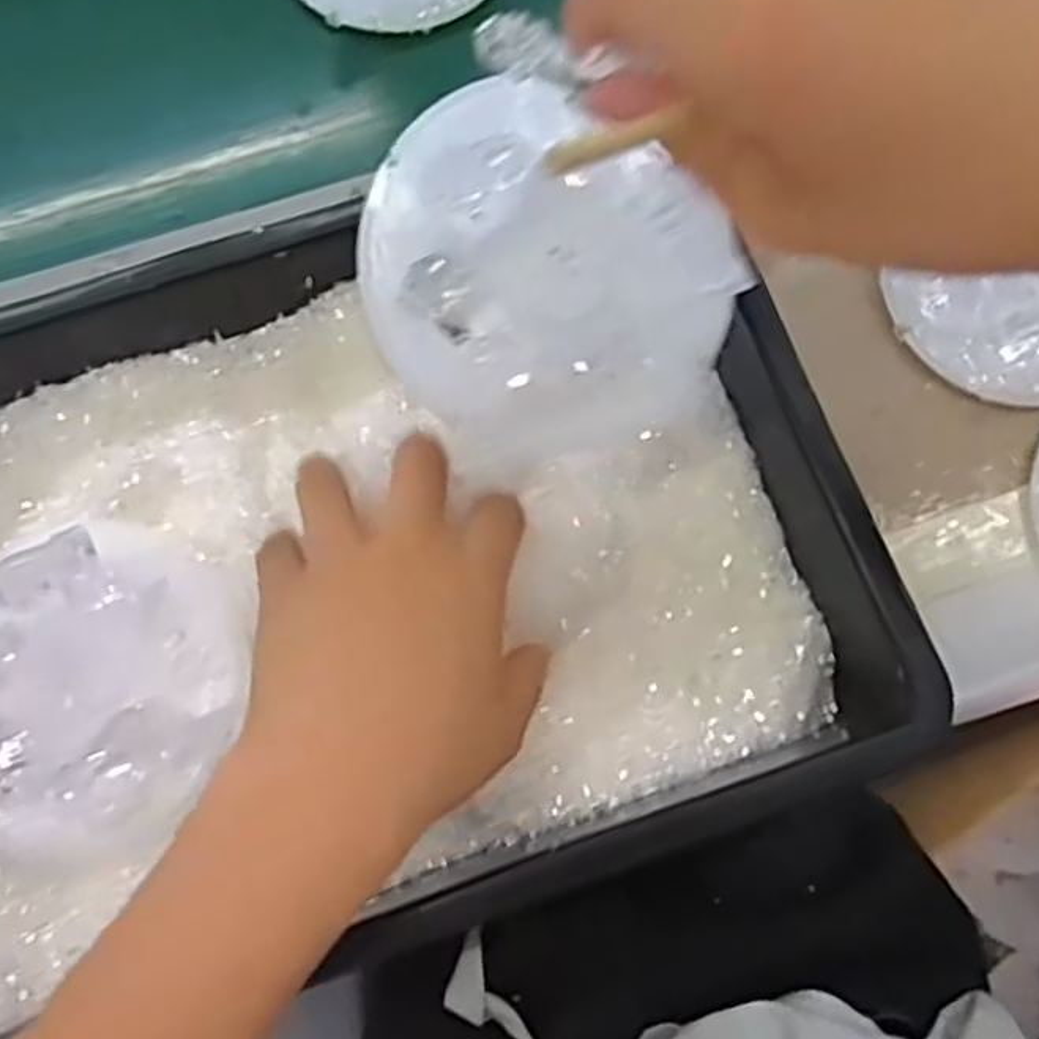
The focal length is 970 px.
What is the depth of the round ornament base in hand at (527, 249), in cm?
33.9
